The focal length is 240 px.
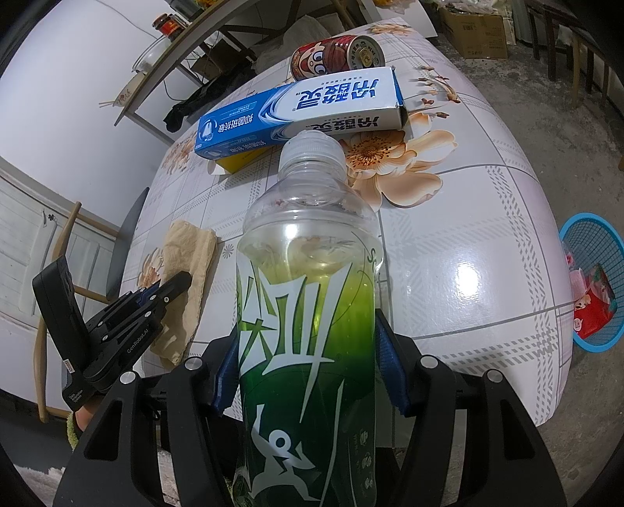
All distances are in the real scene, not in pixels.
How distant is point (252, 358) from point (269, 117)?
17.9cm

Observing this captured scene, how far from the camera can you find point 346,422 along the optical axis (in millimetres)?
71

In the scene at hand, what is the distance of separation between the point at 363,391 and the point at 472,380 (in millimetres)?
43

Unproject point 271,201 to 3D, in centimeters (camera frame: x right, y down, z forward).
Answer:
(-1.6, -2.4, 9.8)

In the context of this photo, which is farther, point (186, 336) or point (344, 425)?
point (186, 336)

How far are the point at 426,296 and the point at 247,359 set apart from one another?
91 millimetres

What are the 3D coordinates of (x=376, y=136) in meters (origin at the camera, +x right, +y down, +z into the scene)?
(0.054, -0.097, 0.169)

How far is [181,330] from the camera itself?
203 mm

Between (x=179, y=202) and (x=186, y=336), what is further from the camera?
(x=179, y=202)

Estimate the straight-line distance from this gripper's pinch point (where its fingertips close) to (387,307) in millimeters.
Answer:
43

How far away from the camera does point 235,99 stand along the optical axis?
0.41 m

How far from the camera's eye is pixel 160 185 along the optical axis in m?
0.45

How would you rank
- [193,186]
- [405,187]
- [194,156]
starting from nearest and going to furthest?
[405,187] → [193,186] → [194,156]

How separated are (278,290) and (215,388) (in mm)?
41

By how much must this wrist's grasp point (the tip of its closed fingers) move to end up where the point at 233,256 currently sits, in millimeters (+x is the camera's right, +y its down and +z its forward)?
(-68, -37, 76)

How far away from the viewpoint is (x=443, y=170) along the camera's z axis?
0.427 ft

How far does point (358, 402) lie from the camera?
7.6 cm

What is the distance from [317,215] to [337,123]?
0.364 feet

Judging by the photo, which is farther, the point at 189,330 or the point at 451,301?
the point at 189,330

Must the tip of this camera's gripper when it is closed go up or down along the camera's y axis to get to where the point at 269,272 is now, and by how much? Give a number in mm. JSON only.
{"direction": "up", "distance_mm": 31}

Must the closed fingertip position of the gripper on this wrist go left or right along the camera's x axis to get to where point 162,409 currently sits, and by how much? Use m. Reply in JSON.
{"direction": "left", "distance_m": 0.052}

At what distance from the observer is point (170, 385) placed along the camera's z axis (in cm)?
6.1

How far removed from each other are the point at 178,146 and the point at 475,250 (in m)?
0.67

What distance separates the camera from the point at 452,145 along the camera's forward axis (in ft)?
0.43

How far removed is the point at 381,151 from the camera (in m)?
0.16

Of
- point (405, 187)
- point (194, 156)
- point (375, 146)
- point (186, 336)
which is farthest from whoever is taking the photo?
point (194, 156)

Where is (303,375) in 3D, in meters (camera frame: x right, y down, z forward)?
(-0.002, 0.040, 0.074)
